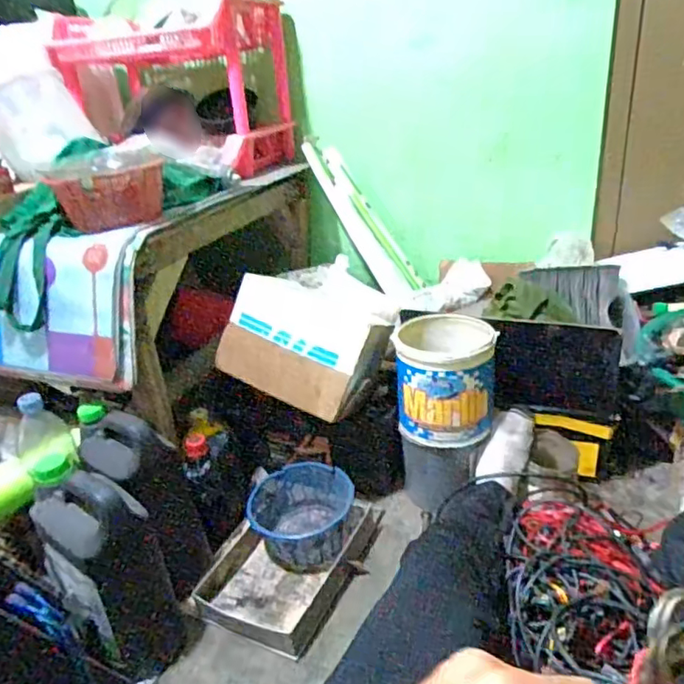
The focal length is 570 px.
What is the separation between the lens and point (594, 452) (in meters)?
1.115

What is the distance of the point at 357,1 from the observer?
126.5 cm

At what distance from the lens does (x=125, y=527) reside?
808mm

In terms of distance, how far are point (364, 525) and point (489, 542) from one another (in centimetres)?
28.0

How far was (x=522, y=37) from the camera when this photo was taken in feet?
3.940

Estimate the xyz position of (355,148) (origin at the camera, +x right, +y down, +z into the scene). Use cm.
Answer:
(3.4, -47.8, 140.5)

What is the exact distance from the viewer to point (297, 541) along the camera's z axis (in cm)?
101.7

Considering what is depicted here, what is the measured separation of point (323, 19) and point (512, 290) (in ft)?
2.453

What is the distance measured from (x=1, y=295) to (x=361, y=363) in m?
0.606

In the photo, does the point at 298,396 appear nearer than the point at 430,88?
Yes

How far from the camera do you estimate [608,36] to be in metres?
1.151

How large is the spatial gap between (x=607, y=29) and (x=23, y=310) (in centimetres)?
122.1

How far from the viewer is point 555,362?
3.584 feet

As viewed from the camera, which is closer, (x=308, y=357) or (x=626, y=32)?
(x=308, y=357)

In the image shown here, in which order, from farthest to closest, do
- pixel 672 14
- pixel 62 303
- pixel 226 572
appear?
pixel 672 14 > pixel 226 572 > pixel 62 303

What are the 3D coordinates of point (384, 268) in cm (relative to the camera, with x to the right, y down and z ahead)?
(10.4, -17.9, 139.3)

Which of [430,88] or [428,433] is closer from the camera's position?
[428,433]

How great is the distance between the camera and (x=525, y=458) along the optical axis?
1.041 metres

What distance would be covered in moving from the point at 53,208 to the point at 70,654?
2.174 feet

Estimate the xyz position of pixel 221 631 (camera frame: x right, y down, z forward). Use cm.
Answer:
(-19.5, 46.7, 92.3)

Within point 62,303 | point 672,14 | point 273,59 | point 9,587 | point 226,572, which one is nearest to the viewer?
point 9,587

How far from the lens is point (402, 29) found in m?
1.274

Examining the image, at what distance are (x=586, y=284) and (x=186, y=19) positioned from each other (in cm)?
94.6
